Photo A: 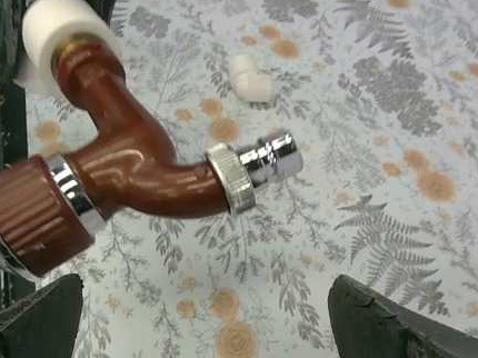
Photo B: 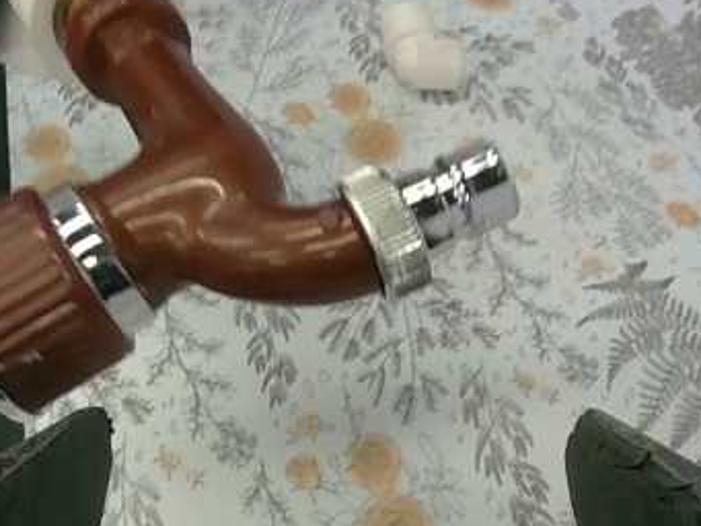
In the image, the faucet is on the left.
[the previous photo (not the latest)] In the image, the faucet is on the left.
